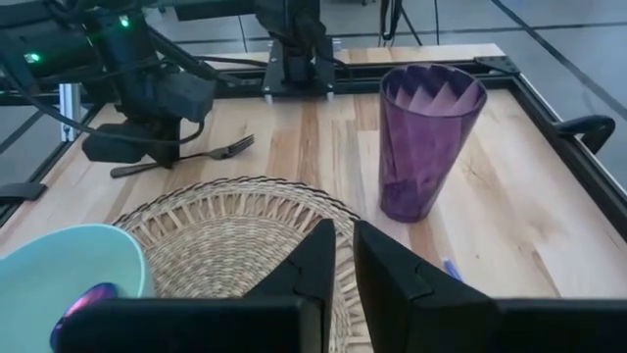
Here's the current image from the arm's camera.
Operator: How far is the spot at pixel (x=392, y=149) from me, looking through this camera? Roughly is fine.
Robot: 298 mm
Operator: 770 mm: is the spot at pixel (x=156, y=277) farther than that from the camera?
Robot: No
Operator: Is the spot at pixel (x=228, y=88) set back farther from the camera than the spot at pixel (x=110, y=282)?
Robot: Yes
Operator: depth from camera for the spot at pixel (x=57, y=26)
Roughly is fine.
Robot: 284 mm
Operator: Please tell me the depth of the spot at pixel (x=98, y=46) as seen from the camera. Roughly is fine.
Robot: 309 mm
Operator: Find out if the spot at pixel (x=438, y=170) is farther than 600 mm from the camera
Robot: No
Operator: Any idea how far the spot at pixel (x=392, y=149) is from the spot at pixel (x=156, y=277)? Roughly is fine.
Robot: 273 mm
